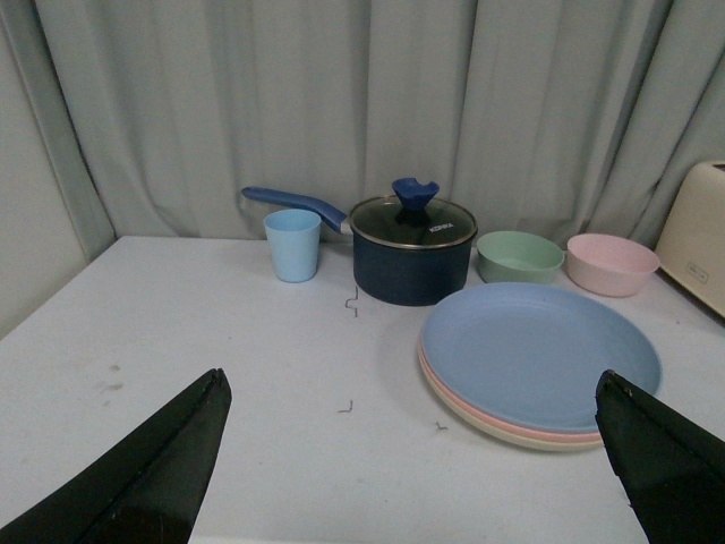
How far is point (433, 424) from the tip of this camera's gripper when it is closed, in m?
0.337

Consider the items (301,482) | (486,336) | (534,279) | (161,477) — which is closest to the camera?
(161,477)

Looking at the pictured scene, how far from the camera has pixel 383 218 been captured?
0.591 m

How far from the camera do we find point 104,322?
54.9cm

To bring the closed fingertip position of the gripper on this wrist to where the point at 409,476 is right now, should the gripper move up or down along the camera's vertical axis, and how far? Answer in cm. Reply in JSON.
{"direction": "down", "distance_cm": 14.1}

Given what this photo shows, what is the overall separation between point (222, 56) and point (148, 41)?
9.2 centimetres

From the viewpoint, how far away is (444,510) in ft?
1.128

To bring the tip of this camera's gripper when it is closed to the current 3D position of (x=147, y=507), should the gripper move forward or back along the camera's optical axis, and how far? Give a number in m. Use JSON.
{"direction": "back", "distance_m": 0.032}

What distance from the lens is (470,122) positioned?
59.4 centimetres

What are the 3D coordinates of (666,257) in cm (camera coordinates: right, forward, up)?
(44.1, 64.9, 3.0)

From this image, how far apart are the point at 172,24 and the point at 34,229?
0.311 meters

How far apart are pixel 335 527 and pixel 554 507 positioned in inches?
6.62

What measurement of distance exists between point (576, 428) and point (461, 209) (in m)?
0.341

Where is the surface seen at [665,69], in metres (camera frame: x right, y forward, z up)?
(0.377, 0.556, 0.259)

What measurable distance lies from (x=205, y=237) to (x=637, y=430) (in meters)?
0.720

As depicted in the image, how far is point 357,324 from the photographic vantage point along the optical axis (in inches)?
21.59

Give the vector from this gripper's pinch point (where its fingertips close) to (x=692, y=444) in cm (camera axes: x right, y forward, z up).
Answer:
(4.7, -2.6, -0.7)

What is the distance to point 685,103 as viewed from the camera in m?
0.574

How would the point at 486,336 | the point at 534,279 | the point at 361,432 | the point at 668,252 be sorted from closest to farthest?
the point at 361,432 → the point at 486,336 → the point at 534,279 → the point at 668,252

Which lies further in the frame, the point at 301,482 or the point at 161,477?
the point at 301,482

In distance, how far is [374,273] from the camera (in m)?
0.577

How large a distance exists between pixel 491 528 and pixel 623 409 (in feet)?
0.956

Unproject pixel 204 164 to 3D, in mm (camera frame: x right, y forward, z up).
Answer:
(-225, 645, 163)

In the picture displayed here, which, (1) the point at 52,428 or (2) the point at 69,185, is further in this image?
(2) the point at 69,185

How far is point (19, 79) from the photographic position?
53.8 centimetres

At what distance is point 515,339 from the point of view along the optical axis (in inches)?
19.95

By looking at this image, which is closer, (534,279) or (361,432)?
(361,432)
